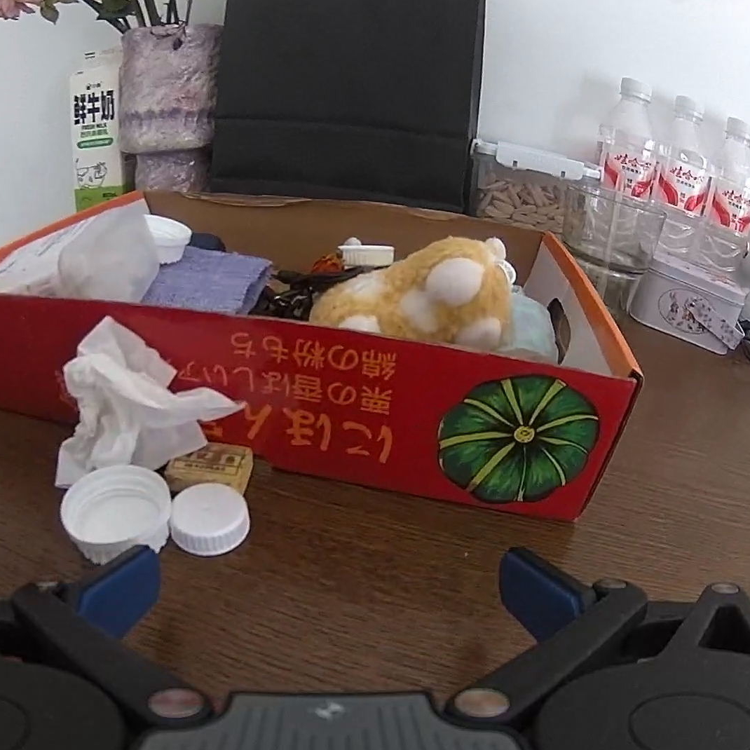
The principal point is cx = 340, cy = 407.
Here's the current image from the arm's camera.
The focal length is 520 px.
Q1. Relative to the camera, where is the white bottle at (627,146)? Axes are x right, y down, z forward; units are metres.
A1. (0.288, -0.274, 0.393)

